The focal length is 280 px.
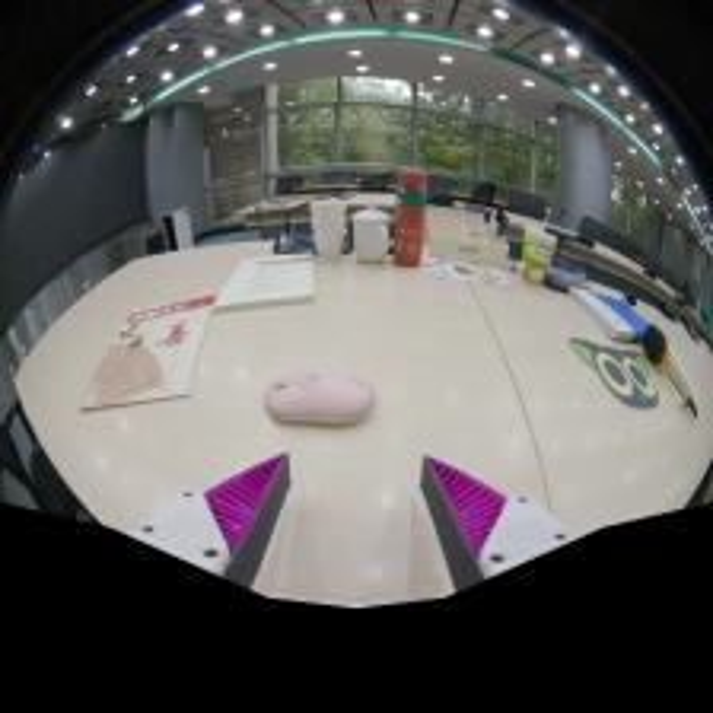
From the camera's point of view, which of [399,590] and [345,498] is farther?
[345,498]

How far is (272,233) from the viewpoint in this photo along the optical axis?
2006 millimetres

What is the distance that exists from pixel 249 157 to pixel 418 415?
561.5 cm

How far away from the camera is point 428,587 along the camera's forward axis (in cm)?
13.5

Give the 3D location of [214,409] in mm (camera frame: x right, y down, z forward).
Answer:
(-151, 57, 266)

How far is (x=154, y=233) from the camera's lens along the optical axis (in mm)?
2943

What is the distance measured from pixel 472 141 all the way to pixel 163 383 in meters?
5.923

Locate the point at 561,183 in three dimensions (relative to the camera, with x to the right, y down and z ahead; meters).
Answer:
(3.121, -2.629, 2.653)

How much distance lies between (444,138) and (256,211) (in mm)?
4426

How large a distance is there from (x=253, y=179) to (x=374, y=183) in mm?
3174

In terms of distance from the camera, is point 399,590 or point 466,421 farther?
point 466,421

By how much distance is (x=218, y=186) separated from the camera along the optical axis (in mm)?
4182

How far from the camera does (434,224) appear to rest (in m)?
0.668

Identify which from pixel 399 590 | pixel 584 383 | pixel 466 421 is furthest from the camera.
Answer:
pixel 584 383

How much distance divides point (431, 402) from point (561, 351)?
26.5cm

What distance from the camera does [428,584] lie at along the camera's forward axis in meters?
0.138

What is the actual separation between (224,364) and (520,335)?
431 mm

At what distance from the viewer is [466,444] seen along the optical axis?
0.777 ft

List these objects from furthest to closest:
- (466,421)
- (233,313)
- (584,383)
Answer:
(233,313) > (584,383) > (466,421)

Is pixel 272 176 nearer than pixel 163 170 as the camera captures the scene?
No

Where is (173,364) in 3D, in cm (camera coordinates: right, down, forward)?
(-24.9, 1.2, 31.9)

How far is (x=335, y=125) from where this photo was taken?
370.7cm

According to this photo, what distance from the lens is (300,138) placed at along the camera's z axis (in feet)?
12.637
